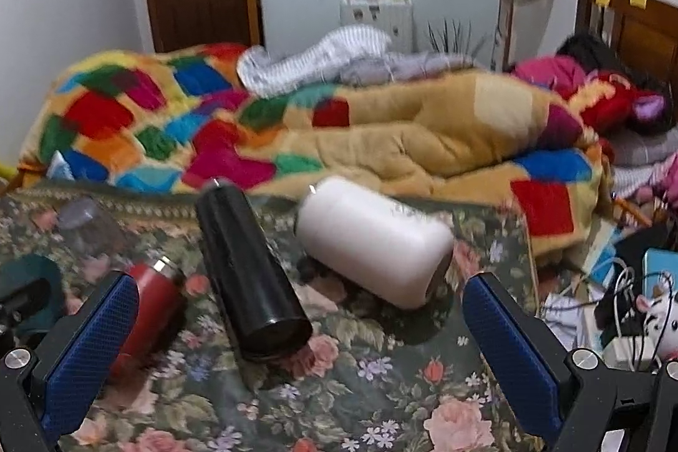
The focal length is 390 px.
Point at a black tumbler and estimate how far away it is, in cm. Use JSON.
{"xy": [251, 265], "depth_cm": 30.4}
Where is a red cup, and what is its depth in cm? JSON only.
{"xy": [151, 309], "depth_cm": 28.8}
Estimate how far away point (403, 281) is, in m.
0.28
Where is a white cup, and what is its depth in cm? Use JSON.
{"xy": [375, 240], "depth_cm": 29.9}
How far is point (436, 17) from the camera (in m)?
1.92
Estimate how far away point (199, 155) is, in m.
0.67
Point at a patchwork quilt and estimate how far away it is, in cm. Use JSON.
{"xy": [285, 131], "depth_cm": 77.4}
